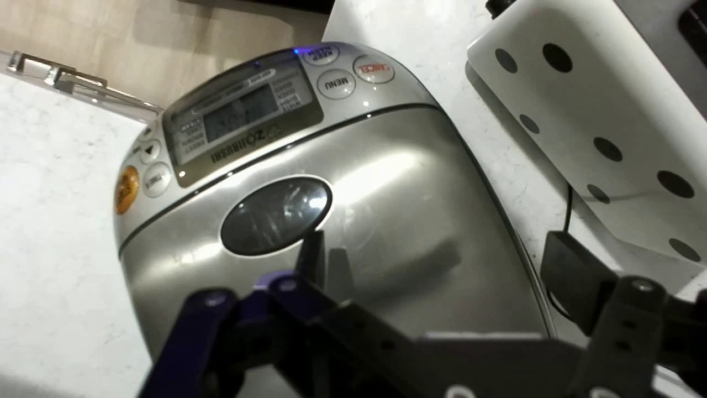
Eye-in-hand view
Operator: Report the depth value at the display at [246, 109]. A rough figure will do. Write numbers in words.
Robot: Two hundred twenty millimetres
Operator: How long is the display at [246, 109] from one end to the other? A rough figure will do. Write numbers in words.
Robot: Forty-one millimetres
